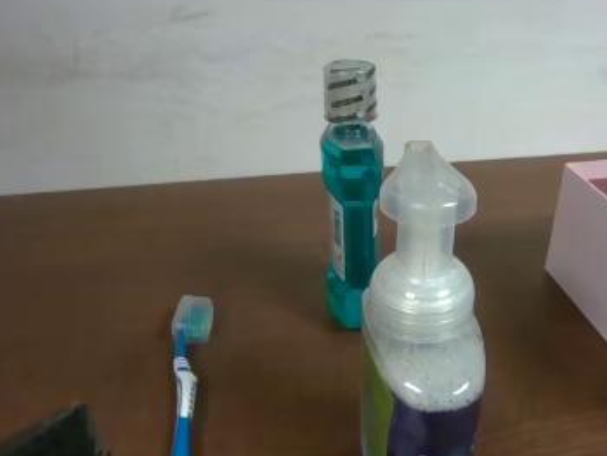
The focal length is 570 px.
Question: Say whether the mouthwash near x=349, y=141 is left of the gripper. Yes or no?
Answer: yes

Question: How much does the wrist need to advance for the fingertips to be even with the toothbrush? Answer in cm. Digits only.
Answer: 23

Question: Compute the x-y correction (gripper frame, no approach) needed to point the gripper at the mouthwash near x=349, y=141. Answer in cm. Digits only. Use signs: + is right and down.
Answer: (-2, 3)

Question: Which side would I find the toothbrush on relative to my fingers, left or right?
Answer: left

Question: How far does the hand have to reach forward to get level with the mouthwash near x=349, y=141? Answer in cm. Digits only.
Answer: 26

